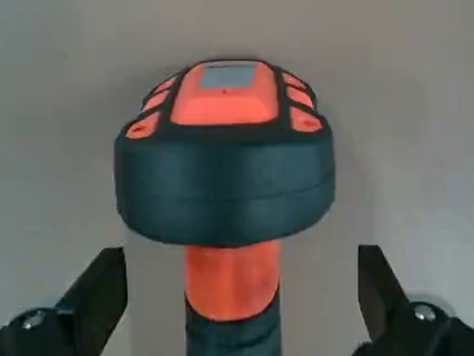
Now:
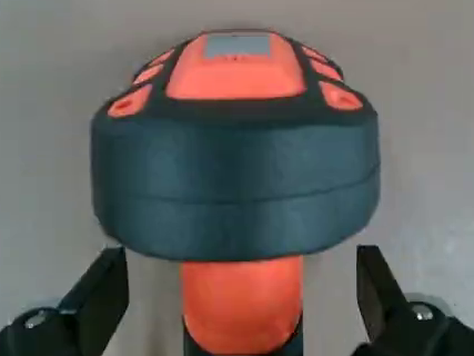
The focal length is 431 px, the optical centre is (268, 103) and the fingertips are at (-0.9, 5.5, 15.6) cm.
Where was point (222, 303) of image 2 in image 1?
[214, 282]
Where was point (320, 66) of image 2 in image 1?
[294, 92]
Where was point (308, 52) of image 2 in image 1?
[287, 79]
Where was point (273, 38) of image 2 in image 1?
[259, 68]
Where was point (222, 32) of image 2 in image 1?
[216, 62]
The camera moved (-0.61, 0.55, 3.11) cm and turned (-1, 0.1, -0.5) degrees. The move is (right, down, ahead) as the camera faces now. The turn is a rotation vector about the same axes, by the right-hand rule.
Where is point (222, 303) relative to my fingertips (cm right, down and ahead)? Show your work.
Match in image 1: (214, 282)
Lens distortion: small
Corrected for the turn = (214, 282) rotated by (1, -0.1, 0.5) degrees = (212, 273)
Parallax in y = 273 - 303 = -30 px
Pixels from centre = 273 - 103 = 170 px
Depth = (focal length * move down - pixels from centre * move ahead) / parallax = (431 * 0.55 - 170 * 3.11) / (-30) = (237.05 - 528.7) / (-30) = -291.65 / (-30) = 9.7 cm
Right of the camera = (x - centre x) * depth / focal length = (222 - 268) * 9.7 / 431 = -1.0 cm
Down from the camera = (y - centre y) * depth / focal length = (303 - 103) * 9.7 / 431 = 4.5 cm
From the fingertips = (right, down, depth) - fingertips = (-1.0, 4.5, 9.7) - (-0.9, 5.5, 15.6) = (-0.1, -1.0, -5.9) cm
Between the fingers? no
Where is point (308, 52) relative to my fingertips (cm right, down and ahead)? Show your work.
Match in image 1: (287, 79)
Lens distortion: small
Corrected for the turn = (287, 79) rotated by (1, -0.1, 0.5) degrees = (287, 72)
Parallax in x = 287 - 308 = -21 px
Pixels from centre = 287 - 268 = 19 px
Depth = (focal length * move right - pixels from centre * move ahead) / parallax = (431 * (-0.61) - 19 * 3.11) / (-21) = (-262.91 - 59.09) / (-21) = -322 / (-21) = 15.3 cm
Right of the camera = (x - centre x) * depth / focal length = (308 - 268) * 15.3 / 431 = 1.4 cm
Down from the camera = (y - centre y) * depth / focal length = (52 - 103) * 15.3 / 431 = -1.8 cm
From the fingertips = (right, down, depth) - fingertips = (1.4, -1.8, 15.3) - (-0.9, 5.5, 15.6) = (2.3, -7.3, -0.3) cm
Between the fingers? no
